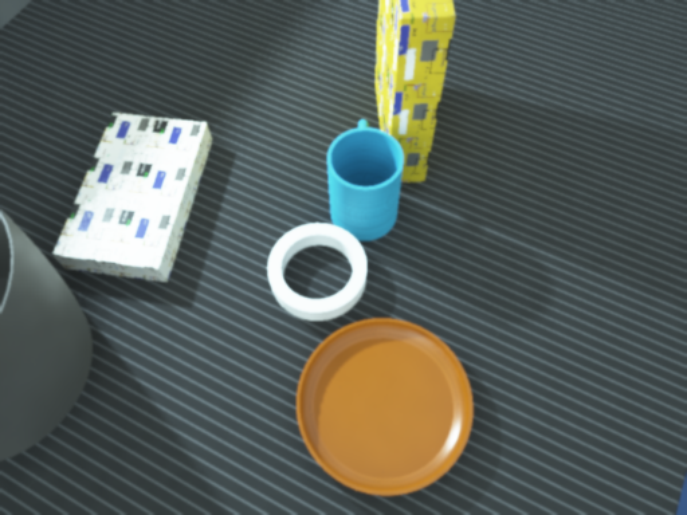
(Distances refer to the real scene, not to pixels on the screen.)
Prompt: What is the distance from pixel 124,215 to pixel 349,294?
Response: 258 mm

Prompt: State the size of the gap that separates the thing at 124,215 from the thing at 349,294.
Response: 108 mm

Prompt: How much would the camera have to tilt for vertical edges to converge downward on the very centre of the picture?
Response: 27°

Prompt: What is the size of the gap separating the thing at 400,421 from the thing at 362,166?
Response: 99 mm

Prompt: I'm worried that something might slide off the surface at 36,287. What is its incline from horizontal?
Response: 89°

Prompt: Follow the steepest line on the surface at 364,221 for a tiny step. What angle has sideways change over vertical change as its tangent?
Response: 0°

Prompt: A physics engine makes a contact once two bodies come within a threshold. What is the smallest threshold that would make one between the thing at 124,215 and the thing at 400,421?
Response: 181 mm

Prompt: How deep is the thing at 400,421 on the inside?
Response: 15 mm

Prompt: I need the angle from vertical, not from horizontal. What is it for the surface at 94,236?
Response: 90°

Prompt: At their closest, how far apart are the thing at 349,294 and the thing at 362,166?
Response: 6 mm

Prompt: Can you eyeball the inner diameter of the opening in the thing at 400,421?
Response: 158 mm

